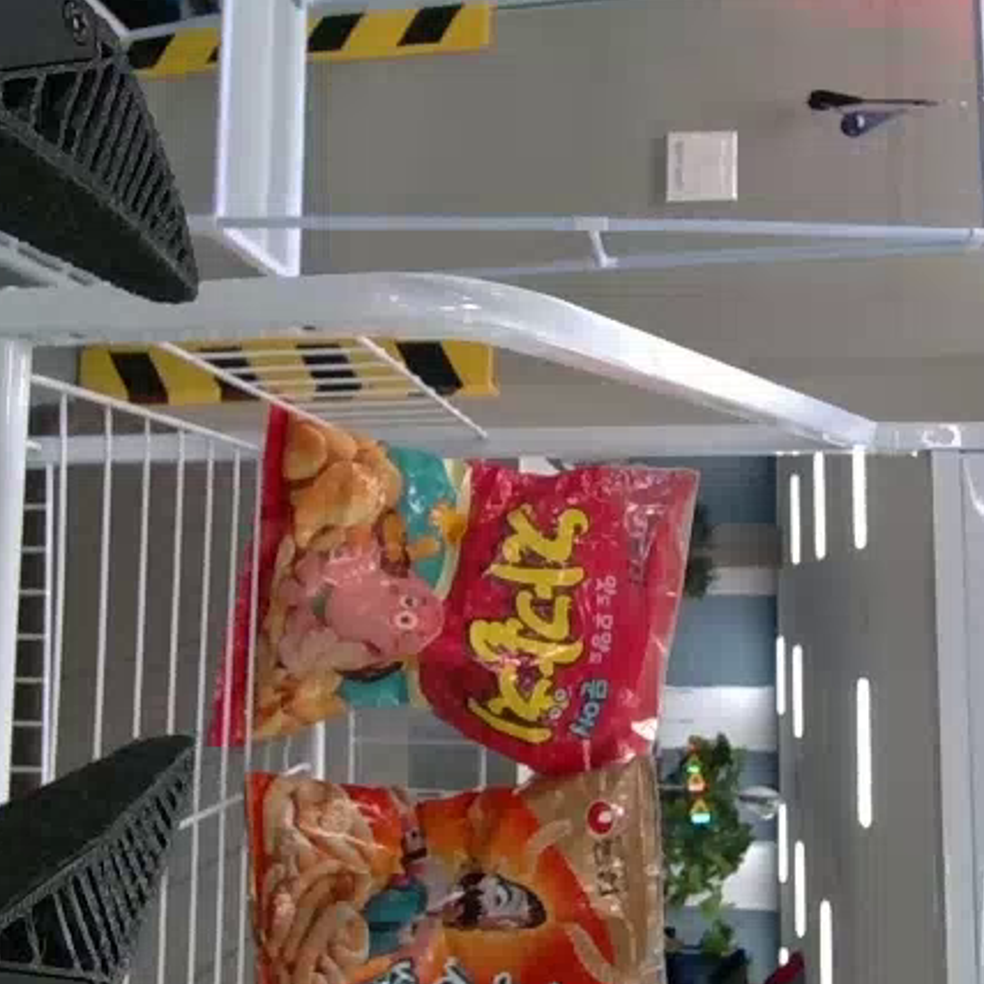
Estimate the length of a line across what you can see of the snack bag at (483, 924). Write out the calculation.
True span ≈ 19.6 cm
Endpoints: (255, 932), (663, 918)
Apparent span = √((663 − 255)² + (932 − 918)²) = 408 px
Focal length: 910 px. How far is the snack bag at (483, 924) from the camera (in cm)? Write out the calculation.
Depth = focal length × true span / apparent span = 910 × 19.6 / 408 = 43.7 cm
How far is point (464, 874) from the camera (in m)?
0.431
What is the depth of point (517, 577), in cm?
43.7
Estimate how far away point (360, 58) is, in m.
1.659
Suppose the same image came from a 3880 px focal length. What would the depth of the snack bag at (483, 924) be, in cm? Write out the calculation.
Depth = focal length × true span / apparent span = 3880 × 19.6 / 408 = 186.4 cm
